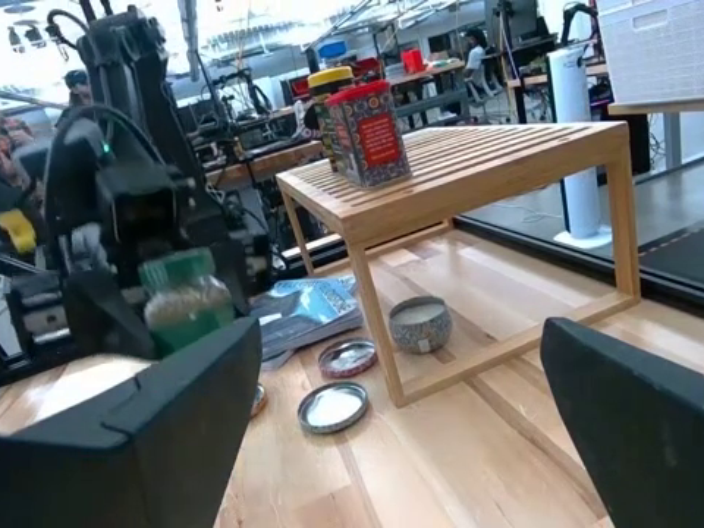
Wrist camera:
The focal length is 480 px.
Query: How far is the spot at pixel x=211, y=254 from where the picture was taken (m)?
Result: 0.327 metres
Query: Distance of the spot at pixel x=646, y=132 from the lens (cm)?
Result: 330.9 centimetres
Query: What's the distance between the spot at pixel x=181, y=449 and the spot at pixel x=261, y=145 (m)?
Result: 2.495 metres
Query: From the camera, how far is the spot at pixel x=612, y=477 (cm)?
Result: 8.3 centimetres
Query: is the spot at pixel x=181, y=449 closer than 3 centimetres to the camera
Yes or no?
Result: no
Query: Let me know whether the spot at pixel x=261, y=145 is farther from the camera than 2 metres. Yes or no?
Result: yes
